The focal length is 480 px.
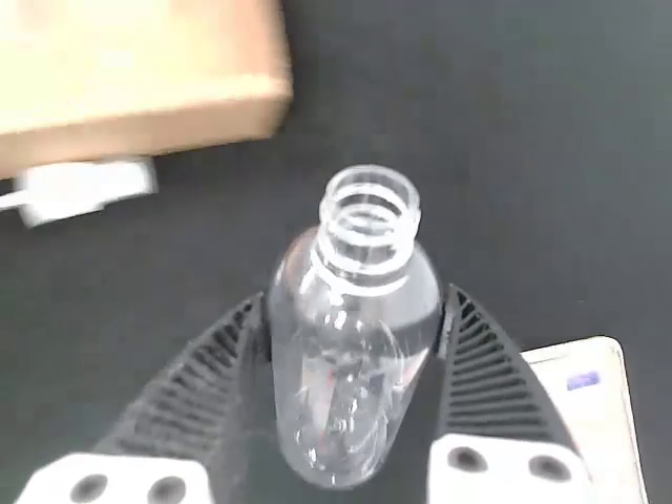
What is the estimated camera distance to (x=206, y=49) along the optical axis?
0.235 m

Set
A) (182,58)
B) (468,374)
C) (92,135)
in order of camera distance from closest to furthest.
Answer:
1. (468,374)
2. (92,135)
3. (182,58)

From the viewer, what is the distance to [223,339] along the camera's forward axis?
113 mm

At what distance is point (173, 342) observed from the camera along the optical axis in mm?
213

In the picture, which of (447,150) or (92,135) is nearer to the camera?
(92,135)

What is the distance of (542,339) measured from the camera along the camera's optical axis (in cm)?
26.0

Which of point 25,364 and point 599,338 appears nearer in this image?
point 25,364

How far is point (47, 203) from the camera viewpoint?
0.207 metres

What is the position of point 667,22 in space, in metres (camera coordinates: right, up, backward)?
(0.230, 0.152, -0.323)

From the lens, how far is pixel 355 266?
107 mm

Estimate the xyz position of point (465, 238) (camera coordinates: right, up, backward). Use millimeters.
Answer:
(73, 4, -257)

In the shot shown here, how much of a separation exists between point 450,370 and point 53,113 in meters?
0.157

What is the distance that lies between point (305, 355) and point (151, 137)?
0.129m

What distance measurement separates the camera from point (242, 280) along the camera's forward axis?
224 mm

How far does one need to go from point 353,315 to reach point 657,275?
259mm

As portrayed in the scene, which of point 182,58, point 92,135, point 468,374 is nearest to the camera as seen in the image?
point 468,374

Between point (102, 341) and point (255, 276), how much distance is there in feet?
0.233

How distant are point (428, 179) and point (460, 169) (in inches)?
0.80

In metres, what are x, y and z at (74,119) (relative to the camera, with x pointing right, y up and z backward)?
(-0.091, 0.045, -0.170)

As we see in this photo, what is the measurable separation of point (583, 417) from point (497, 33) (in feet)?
0.731

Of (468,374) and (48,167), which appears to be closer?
(468,374)

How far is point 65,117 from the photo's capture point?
16.9 centimetres

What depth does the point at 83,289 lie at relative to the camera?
20.6cm
